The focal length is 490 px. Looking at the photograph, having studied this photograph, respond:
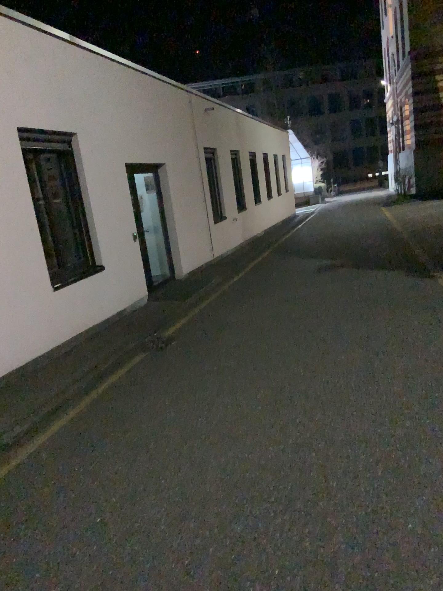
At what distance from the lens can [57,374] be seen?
489 centimetres

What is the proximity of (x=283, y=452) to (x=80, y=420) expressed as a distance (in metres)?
1.72

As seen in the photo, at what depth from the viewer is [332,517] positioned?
223 cm

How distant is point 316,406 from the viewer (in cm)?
336

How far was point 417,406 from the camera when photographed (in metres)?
3.13

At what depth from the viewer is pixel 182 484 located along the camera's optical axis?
105 inches

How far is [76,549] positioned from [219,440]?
3.53 ft

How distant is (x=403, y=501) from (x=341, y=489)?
0.29 m

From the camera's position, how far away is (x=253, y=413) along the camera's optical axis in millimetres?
3416

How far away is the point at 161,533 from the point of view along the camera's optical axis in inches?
90.8

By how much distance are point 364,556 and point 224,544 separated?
0.60 m

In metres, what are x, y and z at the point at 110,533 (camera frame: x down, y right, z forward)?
(1.19, -0.53, 2.37)

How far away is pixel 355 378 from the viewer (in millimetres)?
3721

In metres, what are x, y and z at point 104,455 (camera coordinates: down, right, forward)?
(1.08, -0.76, 3.17)

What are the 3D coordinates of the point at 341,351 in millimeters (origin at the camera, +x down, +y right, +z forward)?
(556, 1087, 4379)

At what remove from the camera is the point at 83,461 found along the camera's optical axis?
3.13 meters
